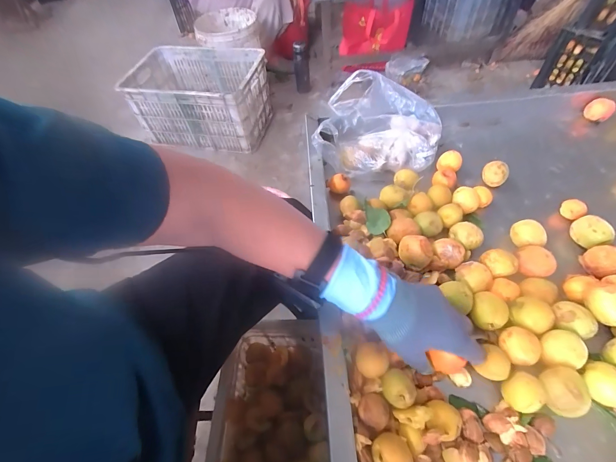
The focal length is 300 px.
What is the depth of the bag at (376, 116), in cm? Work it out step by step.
Endpoints: (313, 134), (441, 134)
Real span ≈ 25.3 cm
Span in the image = 441 - 313 = 128 px
Distance from the camera = focal length × real span / span in the image = 300 × 25.3 / 128 = 59.3 cm
